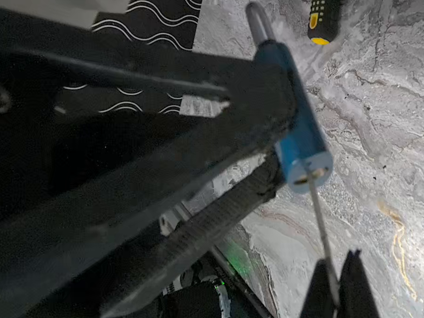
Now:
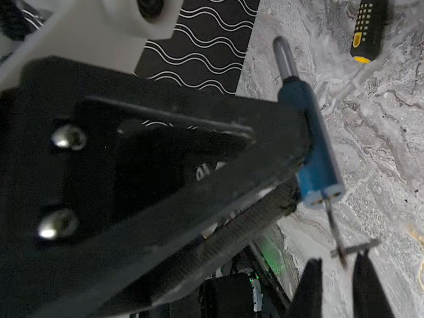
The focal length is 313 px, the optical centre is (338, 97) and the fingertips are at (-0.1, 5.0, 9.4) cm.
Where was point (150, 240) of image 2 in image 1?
[96, 219]
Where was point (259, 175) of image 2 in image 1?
[236, 140]
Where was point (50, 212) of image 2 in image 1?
out of view
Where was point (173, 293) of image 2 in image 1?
[127, 301]
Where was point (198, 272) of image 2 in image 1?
[160, 274]
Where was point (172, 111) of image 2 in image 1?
[127, 69]
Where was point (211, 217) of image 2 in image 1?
[178, 190]
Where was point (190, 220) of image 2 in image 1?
[151, 194]
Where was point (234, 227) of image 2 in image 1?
[203, 219]
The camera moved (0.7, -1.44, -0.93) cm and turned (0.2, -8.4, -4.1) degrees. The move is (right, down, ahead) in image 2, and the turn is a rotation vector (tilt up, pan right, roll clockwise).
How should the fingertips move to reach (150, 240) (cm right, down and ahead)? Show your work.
Same point in image 1: (96, 219)
Lens distortion: small
With the camera's turn undone = (96, 219) rotated by (-0.2, 8.4, 4.1) degrees = (155, 194)
Disparity in y = 194 − 240 = -46 px
Pixels from centre = 194 − 97 = 97 px
Depth = (focal length × move down − pixels from centre × move ahead) / disparity = (313 × (-1.44) − 97 × (-0.93)) / (-46) = (-450.72 − (-90.21)) / (-46) = -360.51 / (-46) = 7.8 cm
Right of the camera ≈ -4.7 cm
Down from the camera ≈ 3.4 cm
Offset = (right, down, depth) − fingertips = (-4.7, 3.4, 7.8) − (-0.1, 5.0, 9.4) = (-4.6, -1.6, -1.6) cm
Between the fingers? no
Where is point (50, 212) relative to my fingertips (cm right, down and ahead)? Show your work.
Same point in image 1: out of view, so can't triangulate
Estimated depth ≈ 7.7 cm
Right of the camera ≈ -7.1 cm
Down from the camera ≈ 2.6 cm
Offset = (right, down, depth) − fingertips = (-7.1, 2.6, 7.7) − (-0.1, 5.0, 9.4) = (-7.0, -2.4, -1.7) cm
Between the fingers? no
